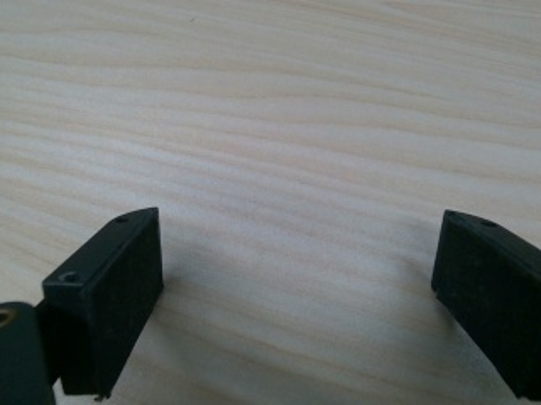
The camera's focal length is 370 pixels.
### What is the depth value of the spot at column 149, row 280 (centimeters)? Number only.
8.0

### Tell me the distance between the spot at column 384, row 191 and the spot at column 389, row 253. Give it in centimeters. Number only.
2.2

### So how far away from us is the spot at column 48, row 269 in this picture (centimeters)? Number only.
10.3

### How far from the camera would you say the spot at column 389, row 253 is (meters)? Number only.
0.108

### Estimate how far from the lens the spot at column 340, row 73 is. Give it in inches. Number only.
5.7

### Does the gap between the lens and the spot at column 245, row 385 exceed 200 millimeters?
No.

